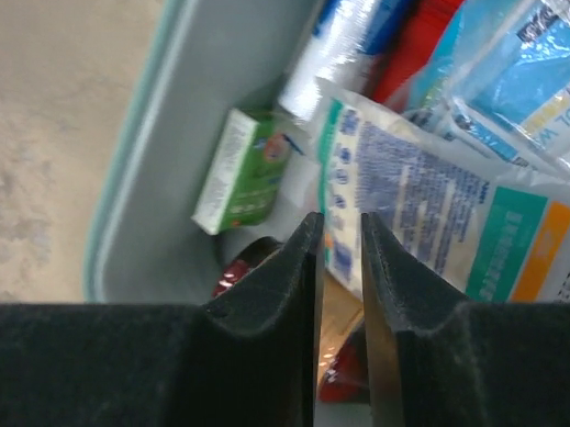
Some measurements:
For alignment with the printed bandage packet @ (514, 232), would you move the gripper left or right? right
